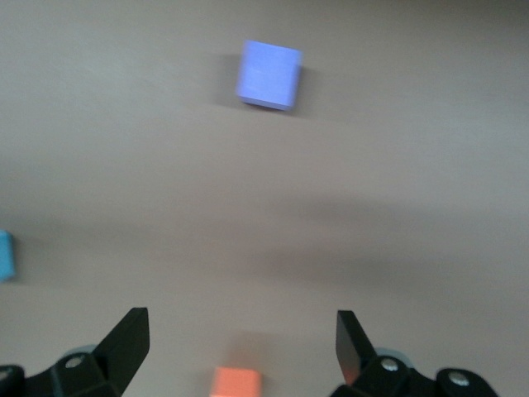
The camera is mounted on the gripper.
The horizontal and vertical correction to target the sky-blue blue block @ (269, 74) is 0.016 metres to the right and 0.176 metres up.
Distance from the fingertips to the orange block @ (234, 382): 0.368 metres.
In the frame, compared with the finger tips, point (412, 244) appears higher.
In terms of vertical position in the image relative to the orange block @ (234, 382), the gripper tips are further up.
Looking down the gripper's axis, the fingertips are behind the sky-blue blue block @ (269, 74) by 0.214 metres.
